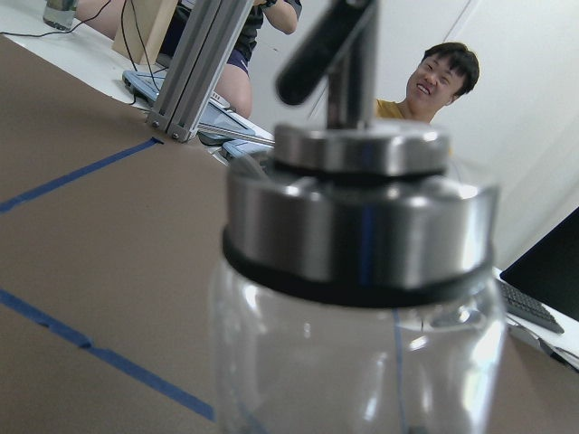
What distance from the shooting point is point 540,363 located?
632 mm

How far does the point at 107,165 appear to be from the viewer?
464 millimetres

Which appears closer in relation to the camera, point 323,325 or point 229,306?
point 323,325

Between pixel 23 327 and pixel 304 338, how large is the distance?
17.5cm

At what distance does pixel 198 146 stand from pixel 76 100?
17.1 centimetres

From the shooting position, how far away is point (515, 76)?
2234 millimetres

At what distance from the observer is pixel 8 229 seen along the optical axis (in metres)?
0.318

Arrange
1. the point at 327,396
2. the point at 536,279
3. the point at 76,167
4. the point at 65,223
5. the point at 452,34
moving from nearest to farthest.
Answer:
the point at 327,396
the point at 65,223
the point at 76,167
the point at 536,279
the point at 452,34

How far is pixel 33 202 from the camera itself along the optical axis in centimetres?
35.6

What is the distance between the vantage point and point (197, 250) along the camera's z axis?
0.421m

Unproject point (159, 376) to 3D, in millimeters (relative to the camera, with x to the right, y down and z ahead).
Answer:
(-88, 108, 280)

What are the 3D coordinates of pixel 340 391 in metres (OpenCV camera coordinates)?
(0.029, 0.101, 0.239)

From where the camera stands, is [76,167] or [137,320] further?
[76,167]

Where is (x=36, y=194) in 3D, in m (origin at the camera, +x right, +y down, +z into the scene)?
(-0.223, -0.018, 0.367)

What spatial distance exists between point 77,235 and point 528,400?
1.788 feet

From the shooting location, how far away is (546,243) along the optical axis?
711 mm

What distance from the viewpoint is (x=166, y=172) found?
52.3 cm

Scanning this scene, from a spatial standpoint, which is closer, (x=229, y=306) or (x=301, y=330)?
(x=301, y=330)

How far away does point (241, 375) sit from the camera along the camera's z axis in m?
0.276

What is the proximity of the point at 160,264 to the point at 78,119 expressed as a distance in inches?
10.33

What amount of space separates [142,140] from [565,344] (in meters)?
1.112

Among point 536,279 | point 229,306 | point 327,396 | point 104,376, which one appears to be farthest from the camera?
point 536,279

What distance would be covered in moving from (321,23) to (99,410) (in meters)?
0.298
